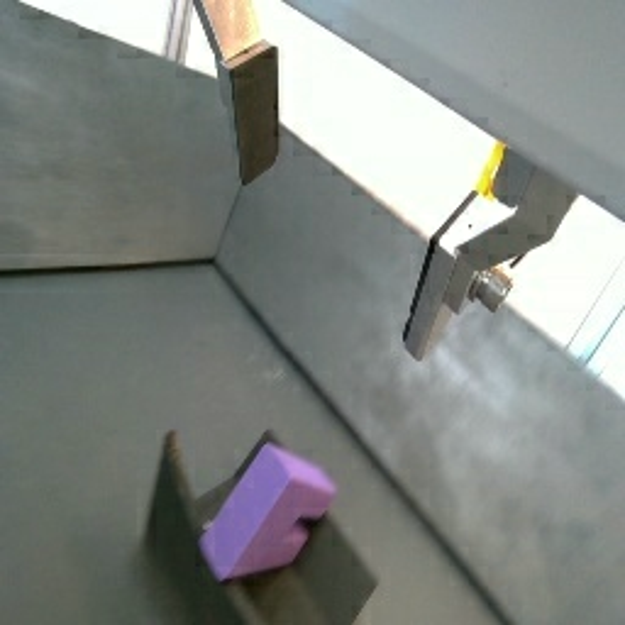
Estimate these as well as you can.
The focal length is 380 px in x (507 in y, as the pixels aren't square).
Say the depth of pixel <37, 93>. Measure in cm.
38.7 centimetres.
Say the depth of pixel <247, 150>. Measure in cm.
15.2 centimetres.
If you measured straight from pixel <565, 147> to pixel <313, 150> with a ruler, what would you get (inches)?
21.6 inches.
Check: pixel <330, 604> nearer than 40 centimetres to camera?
Yes.
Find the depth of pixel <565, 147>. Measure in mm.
60 millimetres.
